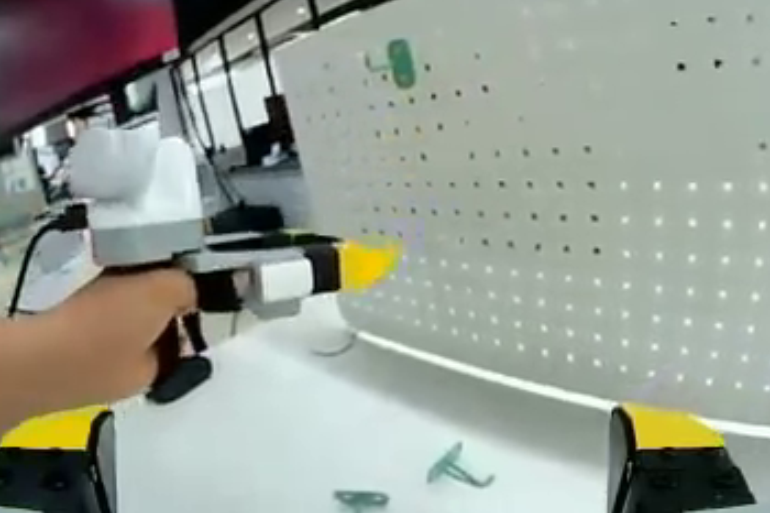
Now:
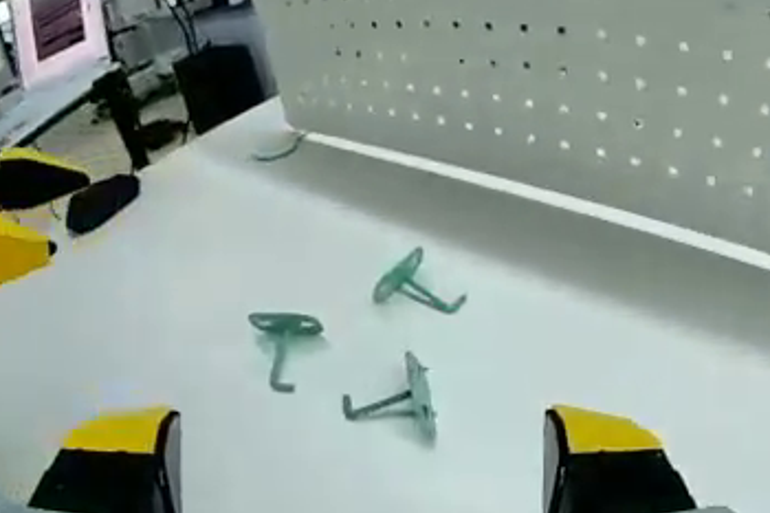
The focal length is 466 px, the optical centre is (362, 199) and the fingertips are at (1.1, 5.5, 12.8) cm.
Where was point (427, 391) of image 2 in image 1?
out of view
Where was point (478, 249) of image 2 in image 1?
[504, 439]
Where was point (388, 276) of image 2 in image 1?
[437, 463]
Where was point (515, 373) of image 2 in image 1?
out of view
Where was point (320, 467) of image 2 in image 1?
out of view
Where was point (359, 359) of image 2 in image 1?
out of view
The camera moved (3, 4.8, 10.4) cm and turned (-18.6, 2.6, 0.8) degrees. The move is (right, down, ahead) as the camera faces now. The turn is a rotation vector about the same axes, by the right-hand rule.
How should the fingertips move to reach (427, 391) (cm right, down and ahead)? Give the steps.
Same point in image 1: out of view, so can't triangulate
Depth by eye ≈ 20.0 cm
Right of the camera ≈ 3.0 cm
Down from the camera ≈ 8.9 cm
Offset = (right, down, depth) − fingertips = (3.0, 8.9, 20.0) − (1.1, 5.5, 12.8) = (1.9, 3.4, 7.2) cm
Would the fingertips close on that exact spot? no
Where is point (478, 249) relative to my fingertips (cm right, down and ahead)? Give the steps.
Same point in image 1: (504, 439)
Lens distortion: too large to triangulate
Depth by eye ≈ 29.4 cm
Right of the camera ≈ 7.5 cm
Down from the camera ≈ 3.3 cm
Offset = (right, down, depth) − fingertips = (7.5, 3.3, 29.4) − (1.1, 5.5, 12.8) = (6.4, -2.2, 16.6) cm
Would the fingertips close on that exact spot? no
